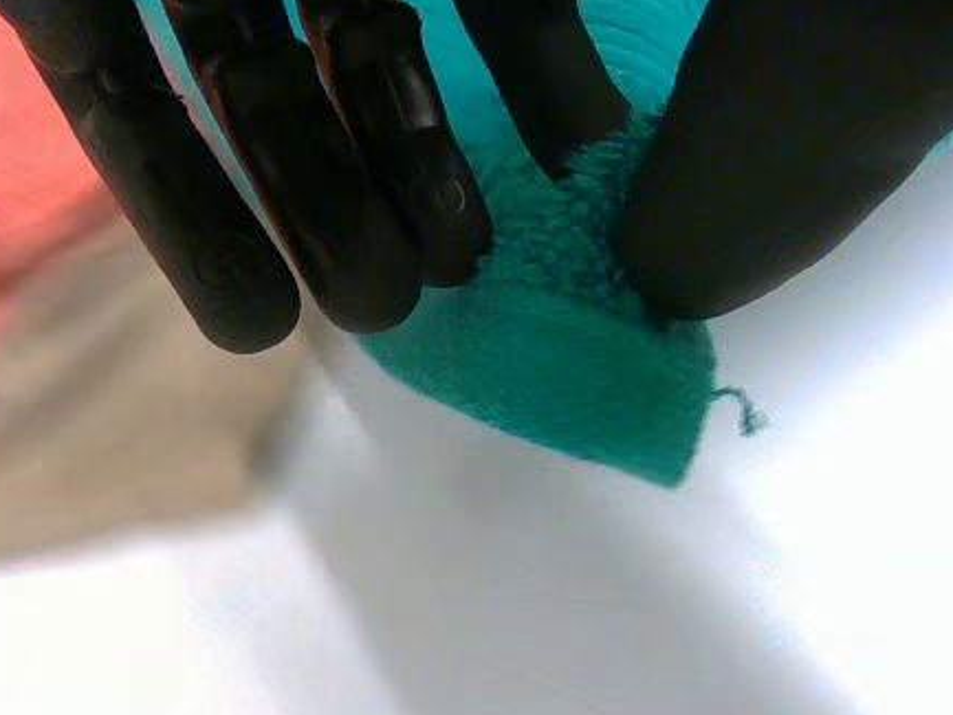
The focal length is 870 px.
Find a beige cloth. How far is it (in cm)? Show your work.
Location: (104, 421)
Opposite edges: (20, 310), (154, 524)
Size in pixels = sqrt((154 - 20)^2 + (524 - 310)^2) = 252 px
True size: about 7.9 cm
Depth = focal length * true size / size in pixels = 870 * 7.9 / 252 = 27.3 cm
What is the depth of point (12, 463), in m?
0.26
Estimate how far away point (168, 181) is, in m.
0.12
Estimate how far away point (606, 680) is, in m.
0.19
